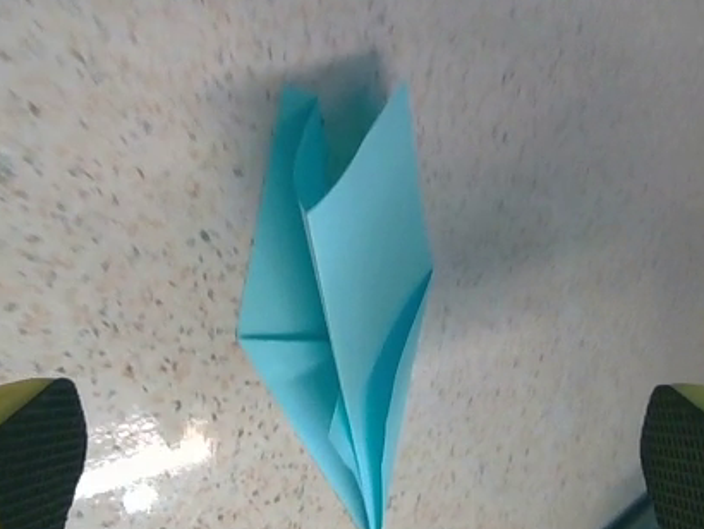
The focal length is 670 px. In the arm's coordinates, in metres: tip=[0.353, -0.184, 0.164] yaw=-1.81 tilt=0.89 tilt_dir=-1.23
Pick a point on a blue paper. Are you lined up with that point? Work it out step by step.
Blue paper: at (339, 277)
Where the gripper would land if lowered straight down: (11, 272)
Error right in the picture ≈ 0.097 m
Error up in the picture ≈ -0.009 m
Picture right, in the arm's axes = (cos(yaw), sin(yaw)) = (cos(-1.81), sin(-1.81)) = (-0.237, -0.972)
Picture up, in the arm's axes = (-sin(yaw), cos(yaw)) = (0.972, -0.237)
Move = error right × picture right + error up × picture up = 0.097 × (-0.237, -0.972) + (-0.009) × (0.972, -0.237) = (-0.032, -0.092) m
Goal = tip + move = (0.353, -0.184) + (-0.032, -0.092) = (0.321, -0.276) m
Distance to move = √((-0.032)² + (-0.092)²) = 0.097 m
Lined up (within 0.02 m)? 0.097 ≥ 0.02, so no
